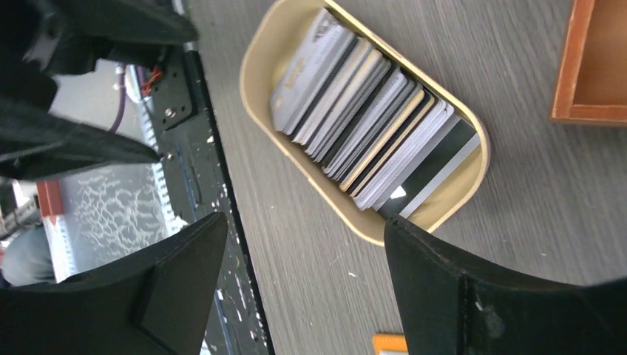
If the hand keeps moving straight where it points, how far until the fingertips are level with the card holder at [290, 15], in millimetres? Close to 171mm.
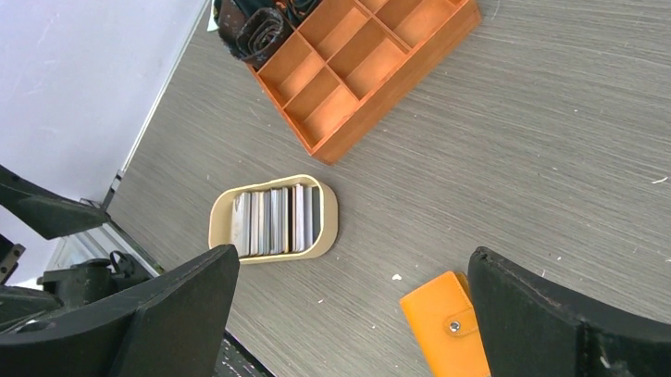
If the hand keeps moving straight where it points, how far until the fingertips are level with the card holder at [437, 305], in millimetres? Close to 103mm.
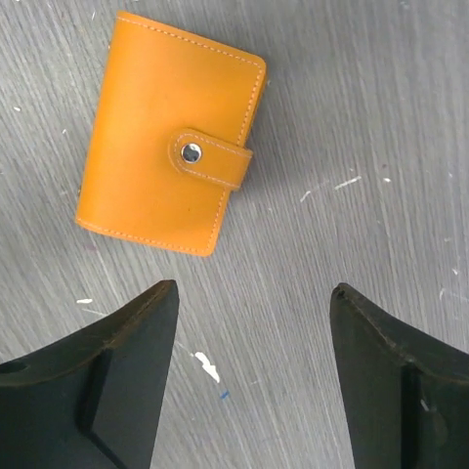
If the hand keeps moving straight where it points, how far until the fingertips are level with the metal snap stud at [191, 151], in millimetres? Close to 80mm.
